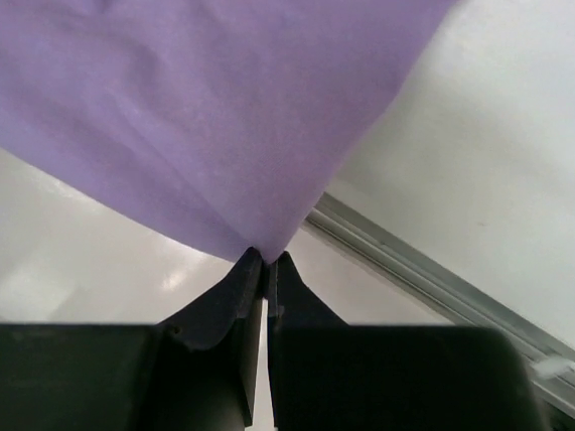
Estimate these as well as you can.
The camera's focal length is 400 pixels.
Q: Tell which is farther away: the spot at <39, 174> or the spot at <159, 89>.
A: The spot at <39, 174>.
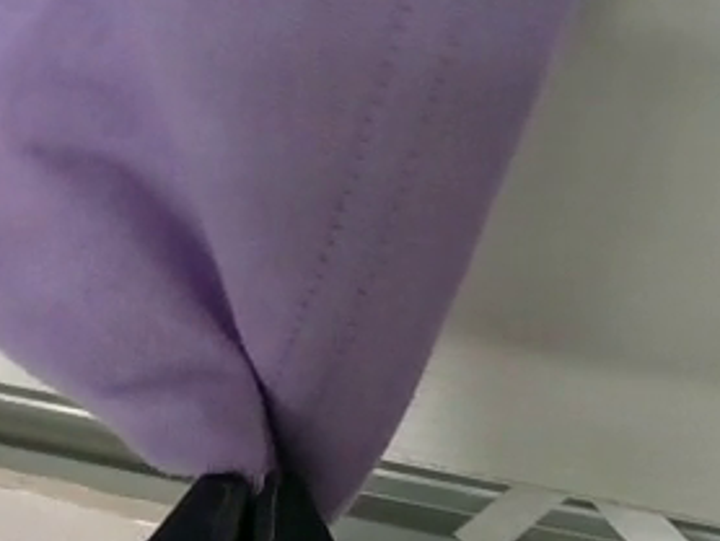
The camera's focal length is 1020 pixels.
Q: Tell which is farther away: the spot at <674, 462> or the spot at <68, 40>.
A: The spot at <674, 462>.
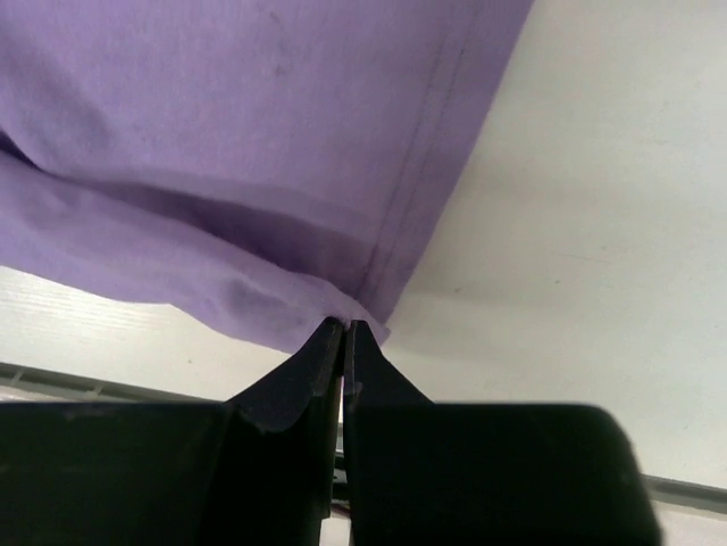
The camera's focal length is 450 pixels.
Q: Tell which is farther away: the spot at <551, 342> or the spot at <640, 458>.
A: The spot at <640, 458>.
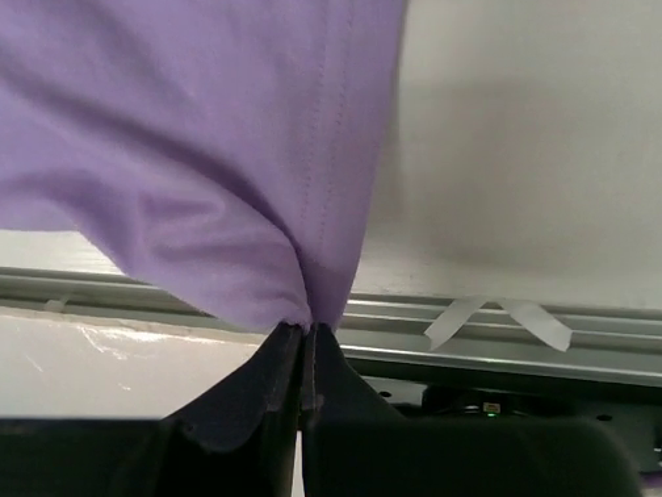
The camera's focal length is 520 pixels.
Q: Tell which is farther away: the spot at <95, 316> or the spot at <281, 295>.
A: The spot at <95, 316>.
